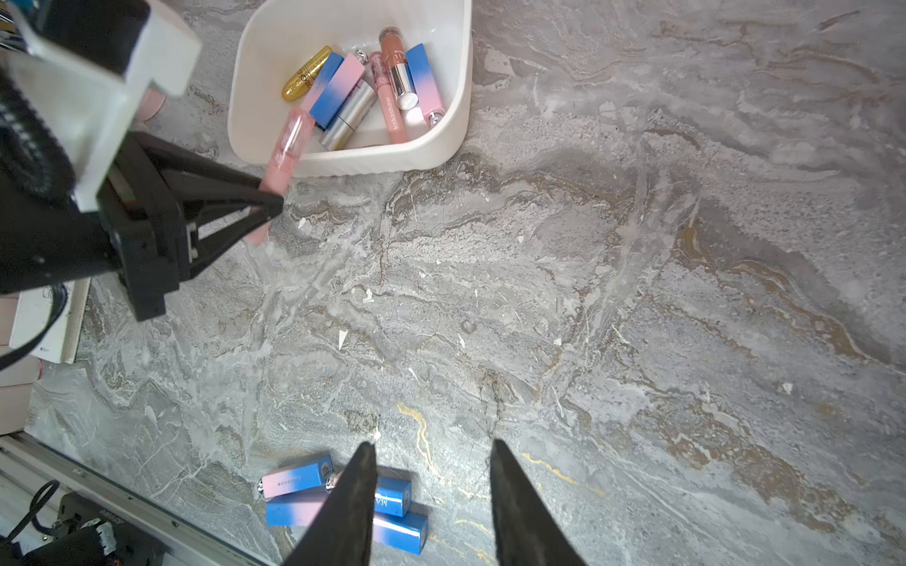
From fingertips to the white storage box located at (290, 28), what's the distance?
16.6 inches
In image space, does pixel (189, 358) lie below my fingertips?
no
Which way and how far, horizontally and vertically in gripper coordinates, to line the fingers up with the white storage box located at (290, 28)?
left: 6.3 inches, up: 6.4 inches
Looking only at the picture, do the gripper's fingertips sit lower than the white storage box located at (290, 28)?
yes
